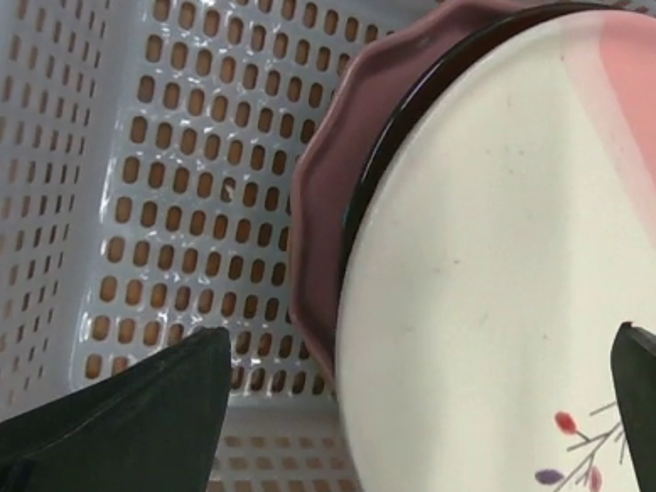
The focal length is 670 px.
### Fingertips: closer than 140 millimetres to the plastic bin at <140, 19>?
no

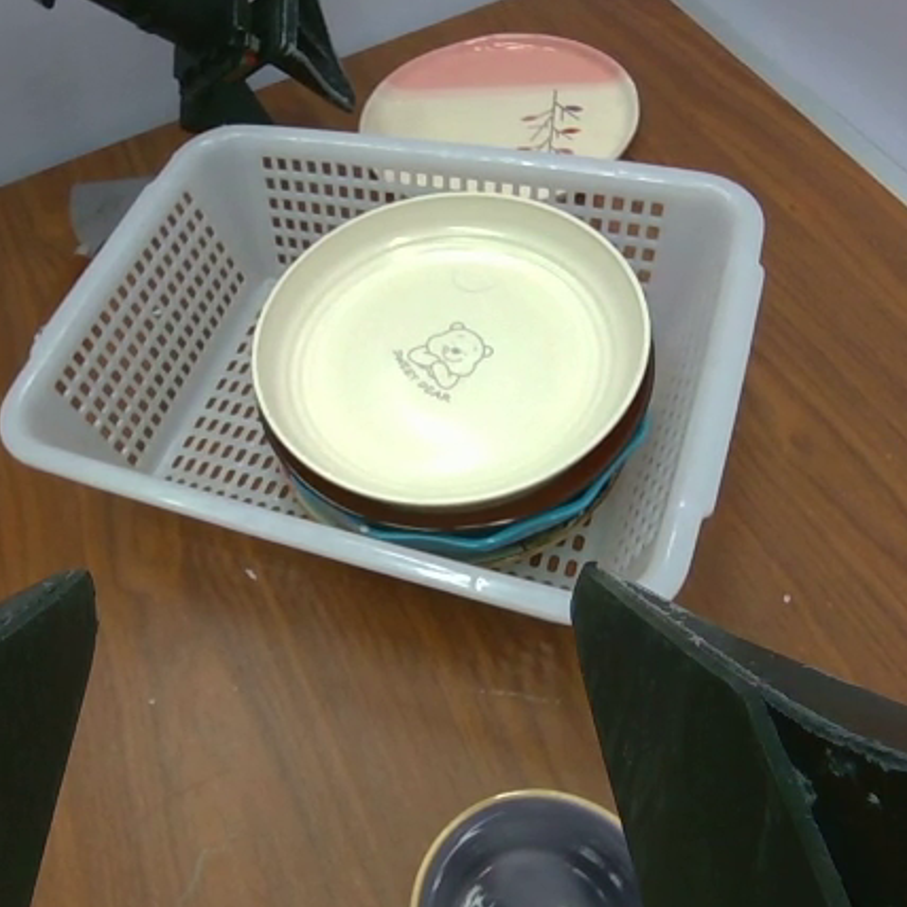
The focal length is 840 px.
### Fingertips: closer than 170 millimetres to the white plastic bin at <132, 403>?
no

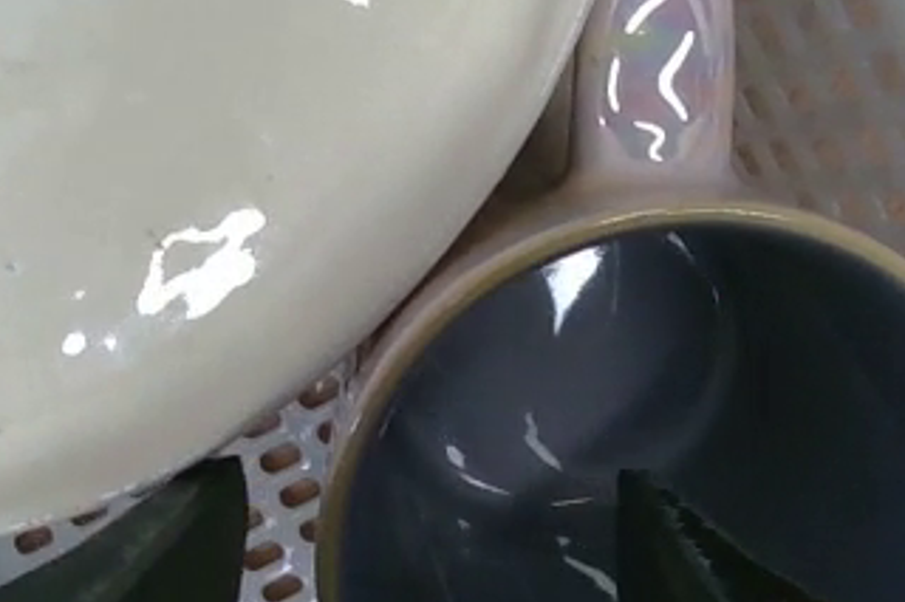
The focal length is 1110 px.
### Fingertips: closer than 40 millimetres to the cream plate at <69, 9>?
no

